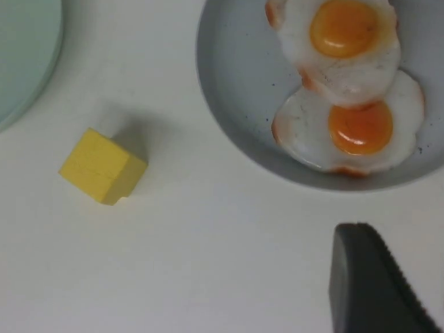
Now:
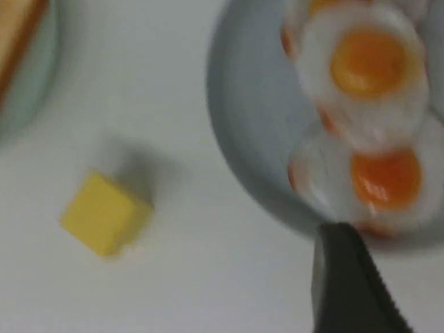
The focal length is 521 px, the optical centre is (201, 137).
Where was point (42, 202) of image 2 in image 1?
[46, 166]
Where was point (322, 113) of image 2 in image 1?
[302, 73]
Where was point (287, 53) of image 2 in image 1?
[271, 23]
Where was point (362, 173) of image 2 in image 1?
[340, 125]
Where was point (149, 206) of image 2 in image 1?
[144, 162]
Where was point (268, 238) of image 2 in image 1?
[255, 191]
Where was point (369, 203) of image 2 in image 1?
[345, 151]
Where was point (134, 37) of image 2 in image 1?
[133, 15]
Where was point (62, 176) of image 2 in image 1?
[65, 141]
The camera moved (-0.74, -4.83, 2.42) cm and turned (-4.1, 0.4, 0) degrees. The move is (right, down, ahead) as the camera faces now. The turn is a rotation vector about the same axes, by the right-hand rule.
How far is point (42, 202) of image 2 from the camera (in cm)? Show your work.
Match in image 1: (46, 166)
Lens distortion: small
With the camera's turn undone = (46, 166) rotated by (4.1, -0.4, 0) degrees = (42, 129)
Shift in y = 129 - 202 = -73 px
Pixels from centre = 129 - 137 = -8 px
Depth = (focal length * move down - pixels from centre * move ahead) / shift = (521 * (-4.83) - (-8) * 2.42) / (-73) = (-2516.43 - (-19.36)) / (-73) = -2497.07 / (-73) = 34.2 cm
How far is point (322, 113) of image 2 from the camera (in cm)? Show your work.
Match in image 1: (302, 73)
Lens distortion: small
With the camera's turn undone = (302, 73) rotated by (4.1, -0.4, 0) degrees = (299, 35)
Shift in y = 35 - 113 = -78 px
Pixels from centre = 35 - 137 = -102 px
Depth = (focal length * move down - pixels from centre * move ahead) / shift = (521 * (-4.83) - (-102) * 2.42) / (-78) = (-2516.43 - (-246.84)) / (-78) = -2269.59 / (-78) = 29.1 cm
